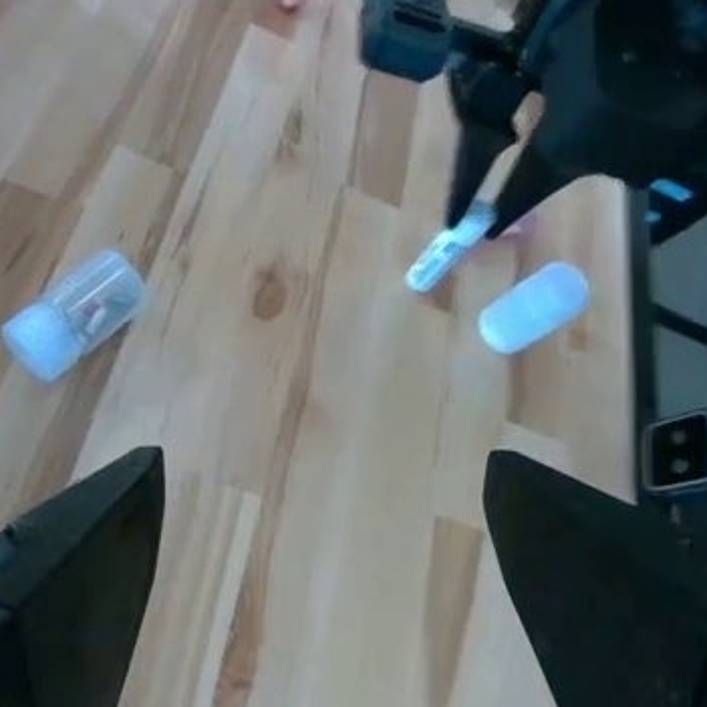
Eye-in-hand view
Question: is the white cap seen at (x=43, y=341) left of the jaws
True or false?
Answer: True

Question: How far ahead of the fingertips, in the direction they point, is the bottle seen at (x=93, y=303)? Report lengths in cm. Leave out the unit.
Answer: 19.5

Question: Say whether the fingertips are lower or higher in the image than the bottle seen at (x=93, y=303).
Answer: Lower

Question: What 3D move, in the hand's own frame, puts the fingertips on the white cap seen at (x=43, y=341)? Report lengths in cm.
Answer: 11.4 to the left, 3.1 down and 17.6 forward

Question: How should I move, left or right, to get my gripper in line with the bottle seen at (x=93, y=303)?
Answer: left

